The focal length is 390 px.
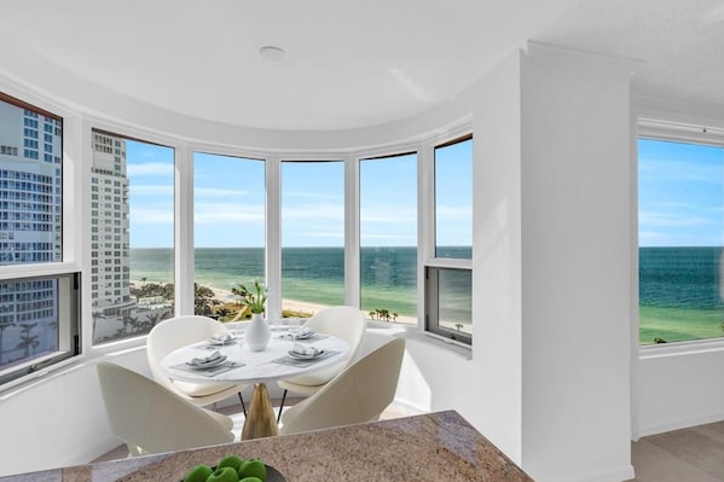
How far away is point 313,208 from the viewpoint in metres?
3.95

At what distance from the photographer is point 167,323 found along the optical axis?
2922 millimetres

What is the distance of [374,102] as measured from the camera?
120 inches

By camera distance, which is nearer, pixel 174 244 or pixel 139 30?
pixel 139 30

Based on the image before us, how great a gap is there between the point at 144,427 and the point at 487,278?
1.99 m

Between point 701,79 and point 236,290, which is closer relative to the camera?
point 701,79

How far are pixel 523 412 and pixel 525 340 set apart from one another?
396 millimetres

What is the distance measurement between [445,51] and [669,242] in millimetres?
2429

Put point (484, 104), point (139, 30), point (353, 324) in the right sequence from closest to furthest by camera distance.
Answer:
point (139, 30) < point (484, 104) < point (353, 324)

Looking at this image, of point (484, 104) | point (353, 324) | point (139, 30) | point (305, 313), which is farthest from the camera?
point (305, 313)

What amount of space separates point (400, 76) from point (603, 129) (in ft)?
4.19

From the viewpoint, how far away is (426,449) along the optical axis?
40.3 inches

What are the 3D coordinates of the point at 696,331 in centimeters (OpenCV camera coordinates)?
(278, 75, 320)

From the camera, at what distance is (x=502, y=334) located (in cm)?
230

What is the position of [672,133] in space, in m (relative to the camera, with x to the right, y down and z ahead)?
(2.46, -0.85, 3.07)

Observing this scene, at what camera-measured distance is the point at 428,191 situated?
348 cm

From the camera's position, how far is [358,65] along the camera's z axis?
7.95 feet

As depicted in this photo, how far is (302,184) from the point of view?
3.98 meters

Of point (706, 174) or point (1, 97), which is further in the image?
point (706, 174)

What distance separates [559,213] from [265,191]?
8.81ft

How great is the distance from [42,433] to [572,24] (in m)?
3.61

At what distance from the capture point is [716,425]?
118 inches

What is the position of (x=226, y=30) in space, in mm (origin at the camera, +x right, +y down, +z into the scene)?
(-688, -1070, 2025)
